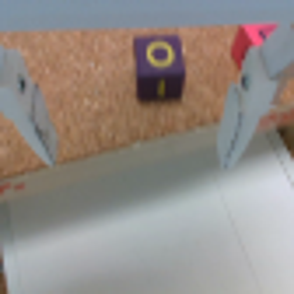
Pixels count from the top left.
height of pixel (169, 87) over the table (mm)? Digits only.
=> 18
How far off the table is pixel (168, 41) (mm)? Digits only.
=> 34
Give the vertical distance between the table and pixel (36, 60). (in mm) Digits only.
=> 0
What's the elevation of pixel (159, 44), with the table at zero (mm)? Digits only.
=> 34
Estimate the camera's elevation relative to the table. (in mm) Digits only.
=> 246
